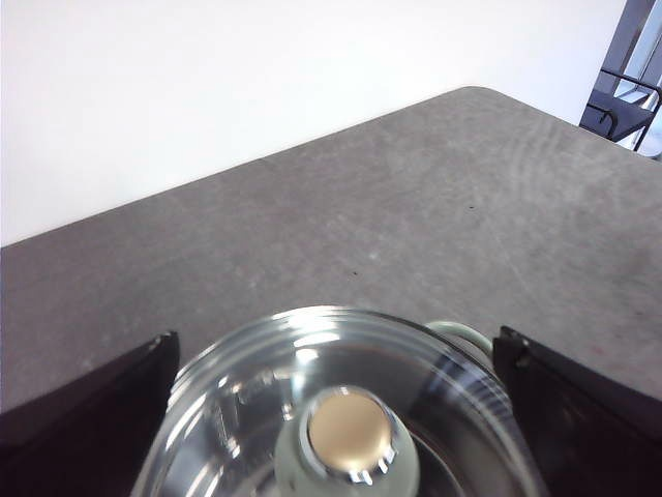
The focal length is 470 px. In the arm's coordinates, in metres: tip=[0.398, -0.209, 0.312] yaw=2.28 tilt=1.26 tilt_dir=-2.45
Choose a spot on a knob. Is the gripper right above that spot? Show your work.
Knob: at (353, 436)
Where the gripper would land: below the image
Error right in the image ~ 0.010 m
Error up in the image ~ 0.033 m
Image right, in the arm's axes = (cos(yaw), sin(yaw)) = (cos(2.28), sin(2.28)) = (-0.651, 0.759)
Image up, in the arm's axes = (-sin(yaw), cos(yaw)) = (-0.759, -0.651)
Move = error right * image right + error up * image up = 0.010 * (-0.651, 0.759) + 0.033 * (-0.759, -0.651) = (-0.032, -0.014) m
Goal = tip + move = (0.398, -0.209) + (-0.032, -0.014) = (0.366, -0.223) m
Length of the move = sqrt((-0.032)**2 + (-0.014)**2) = 0.035 m
Lined up (within 0.02 m)? 0.035 >= 0.02, so no
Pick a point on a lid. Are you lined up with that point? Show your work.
Lid: at (341, 413)
Where the gripper would land: below the image
Error right in the image ~ 0.004 m
Error up in the image ~ 0.044 m
Image right, in the arm's axes = (cos(yaw), sin(yaw)) = (cos(2.28), sin(2.28)) = (-0.651, 0.759)
Image up, in the arm's axes = (-sin(yaw), cos(yaw)) = (-0.759, -0.651)
Move = error right * image right + error up * image up = 0.004 * (-0.651, 0.759) + 0.044 * (-0.759, -0.651) = (-0.036, -0.026) m
Goal = tip + move = (0.398, -0.209) + (-0.036, -0.026) = (0.362, -0.235) m
Length of the move = sqrt((-0.036)**2 + (-0.026)**2) = 0.044 m
Lined up (within 0.02 m)? 0.044 >= 0.02, so no
